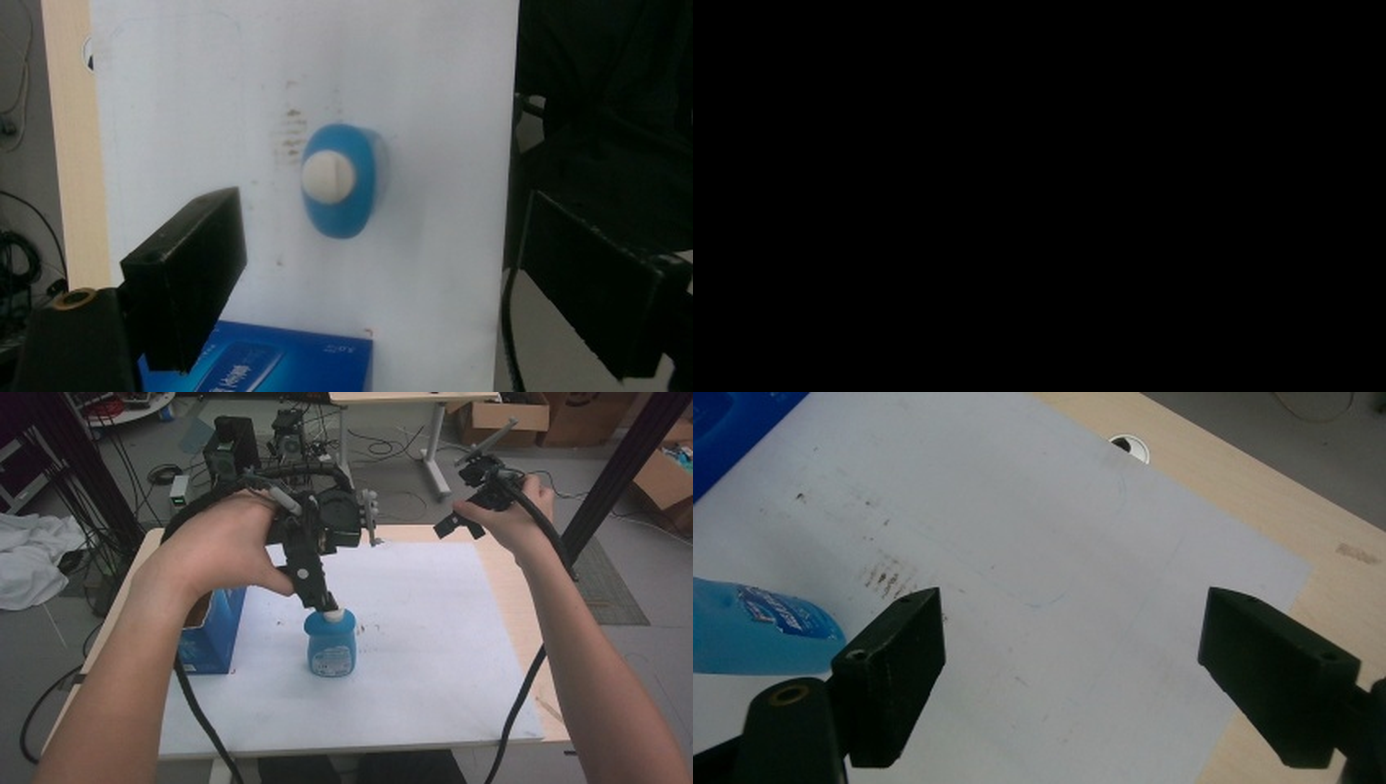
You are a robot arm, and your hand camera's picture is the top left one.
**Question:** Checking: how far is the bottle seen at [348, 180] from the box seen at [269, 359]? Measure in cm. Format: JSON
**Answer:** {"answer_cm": 25.9}

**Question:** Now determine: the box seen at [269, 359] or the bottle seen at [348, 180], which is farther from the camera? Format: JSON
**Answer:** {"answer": "box"}

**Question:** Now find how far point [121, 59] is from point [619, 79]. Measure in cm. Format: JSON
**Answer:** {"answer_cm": 62.4}

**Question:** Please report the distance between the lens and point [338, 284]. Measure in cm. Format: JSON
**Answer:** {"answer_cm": 42.6}

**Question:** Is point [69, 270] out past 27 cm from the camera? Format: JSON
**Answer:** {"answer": true}

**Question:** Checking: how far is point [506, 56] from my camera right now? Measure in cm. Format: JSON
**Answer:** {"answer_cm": 36.4}

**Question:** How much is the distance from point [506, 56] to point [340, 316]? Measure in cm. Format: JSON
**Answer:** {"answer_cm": 34.3}

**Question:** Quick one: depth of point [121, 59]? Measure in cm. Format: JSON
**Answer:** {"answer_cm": 44.0}

